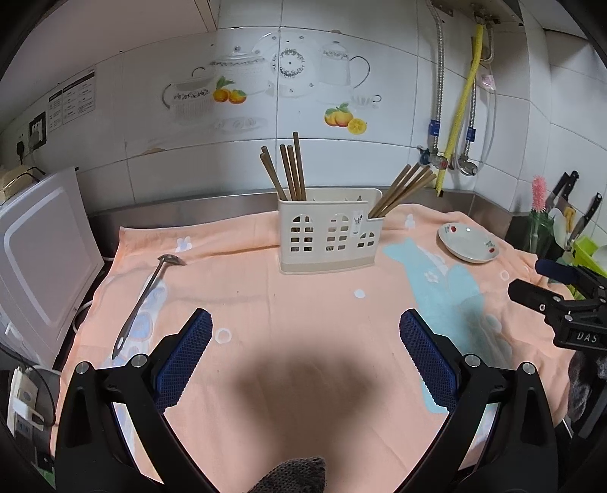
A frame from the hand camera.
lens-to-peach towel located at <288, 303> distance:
36.3 centimeters.
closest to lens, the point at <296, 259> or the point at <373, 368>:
The point at <373, 368>.
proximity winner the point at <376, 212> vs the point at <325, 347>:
The point at <325, 347>.
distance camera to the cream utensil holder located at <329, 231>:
39.2 centimeters.
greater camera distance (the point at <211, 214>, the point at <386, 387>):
The point at <211, 214>.
